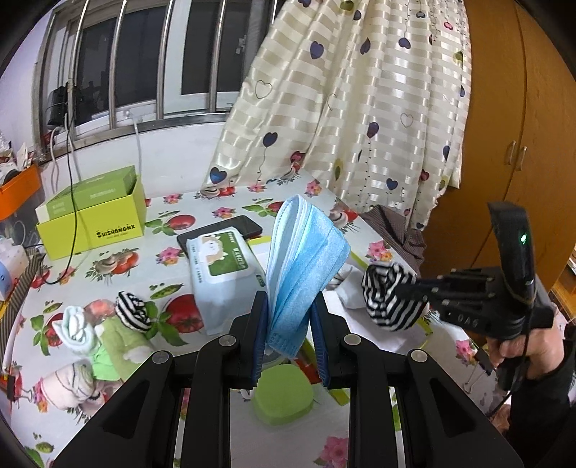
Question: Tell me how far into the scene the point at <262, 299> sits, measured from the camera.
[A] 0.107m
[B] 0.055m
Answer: A

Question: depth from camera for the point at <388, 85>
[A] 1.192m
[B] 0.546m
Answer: B

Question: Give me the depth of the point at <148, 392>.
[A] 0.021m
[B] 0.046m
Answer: B

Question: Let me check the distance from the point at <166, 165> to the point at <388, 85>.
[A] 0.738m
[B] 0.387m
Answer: A

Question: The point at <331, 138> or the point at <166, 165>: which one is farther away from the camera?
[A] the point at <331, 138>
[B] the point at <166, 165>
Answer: A

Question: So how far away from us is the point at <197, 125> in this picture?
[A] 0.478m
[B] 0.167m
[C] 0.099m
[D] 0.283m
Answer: A

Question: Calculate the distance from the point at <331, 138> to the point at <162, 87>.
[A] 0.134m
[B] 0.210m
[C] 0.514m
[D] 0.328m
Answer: C

